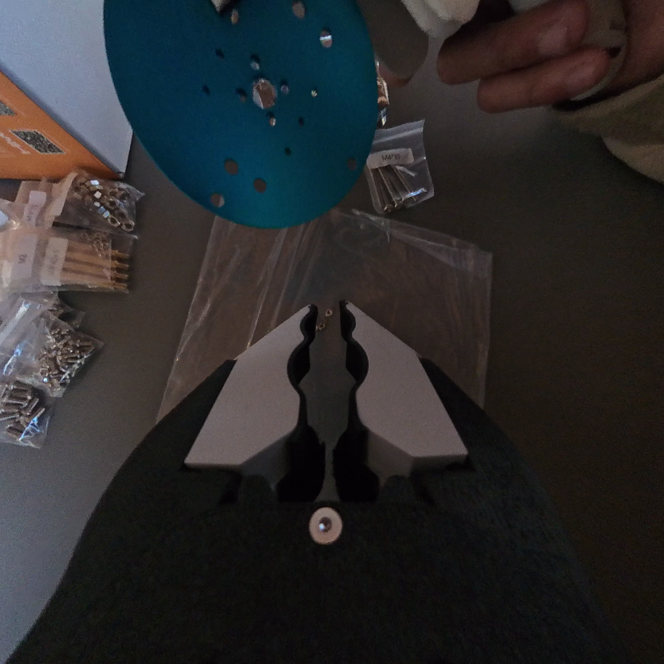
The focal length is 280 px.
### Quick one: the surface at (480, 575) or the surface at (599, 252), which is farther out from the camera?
surface at (599, 252)

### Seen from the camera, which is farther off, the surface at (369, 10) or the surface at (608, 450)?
surface at (608, 450)

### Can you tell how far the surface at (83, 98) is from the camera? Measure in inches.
6.1

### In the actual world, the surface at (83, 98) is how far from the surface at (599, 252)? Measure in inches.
12.0

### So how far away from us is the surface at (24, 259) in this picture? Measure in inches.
6.1

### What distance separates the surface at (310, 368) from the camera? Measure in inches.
6.3

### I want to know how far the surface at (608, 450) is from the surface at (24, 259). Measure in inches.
13.0

